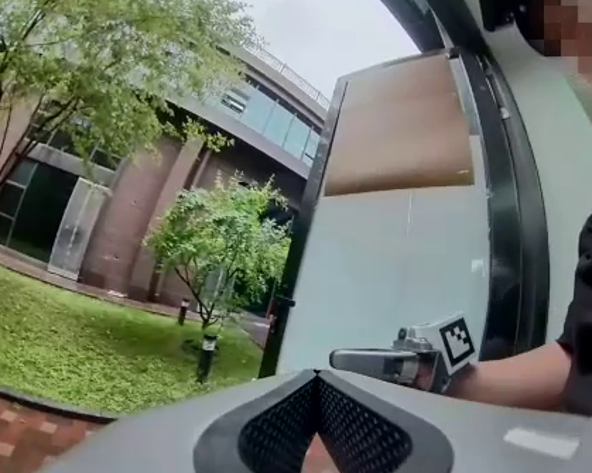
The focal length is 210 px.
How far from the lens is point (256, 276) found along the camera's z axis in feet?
10.744

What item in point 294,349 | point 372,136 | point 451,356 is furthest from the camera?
point 372,136

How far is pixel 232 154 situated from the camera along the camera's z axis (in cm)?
616.6

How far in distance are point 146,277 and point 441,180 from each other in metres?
6.141

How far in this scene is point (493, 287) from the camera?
41.6 centimetres

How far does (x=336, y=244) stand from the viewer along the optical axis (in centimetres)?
77.2

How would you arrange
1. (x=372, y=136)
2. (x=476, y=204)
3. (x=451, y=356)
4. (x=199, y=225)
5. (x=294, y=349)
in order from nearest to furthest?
(x=451, y=356), (x=476, y=204), (x=294, y=349), (x=372, y=136), (x=199, y=225)

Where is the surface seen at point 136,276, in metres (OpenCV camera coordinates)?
(-4.081, 0.867, 4.736)

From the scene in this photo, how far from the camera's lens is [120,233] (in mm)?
4781

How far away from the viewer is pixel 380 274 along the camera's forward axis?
0.628m

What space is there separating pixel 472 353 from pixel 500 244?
0.437 metres

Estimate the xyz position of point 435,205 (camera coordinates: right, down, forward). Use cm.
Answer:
(43.5, -11.1, 59.8)

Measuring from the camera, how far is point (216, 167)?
5.960 m

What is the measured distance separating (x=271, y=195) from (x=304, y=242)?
289.2 cm

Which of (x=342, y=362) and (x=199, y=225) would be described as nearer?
(x=342, y=362)

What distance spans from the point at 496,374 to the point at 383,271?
0.457m

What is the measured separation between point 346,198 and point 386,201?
162mm

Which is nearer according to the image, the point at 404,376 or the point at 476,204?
the point at 404,376

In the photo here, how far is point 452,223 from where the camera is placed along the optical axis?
545 mm

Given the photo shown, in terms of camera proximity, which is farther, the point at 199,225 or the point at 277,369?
the point at 199,225

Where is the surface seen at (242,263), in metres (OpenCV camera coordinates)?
(-0.815, 0.393, 3.176)

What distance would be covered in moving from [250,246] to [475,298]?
2953 mm

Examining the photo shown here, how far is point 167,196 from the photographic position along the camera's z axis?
5399 millimetres
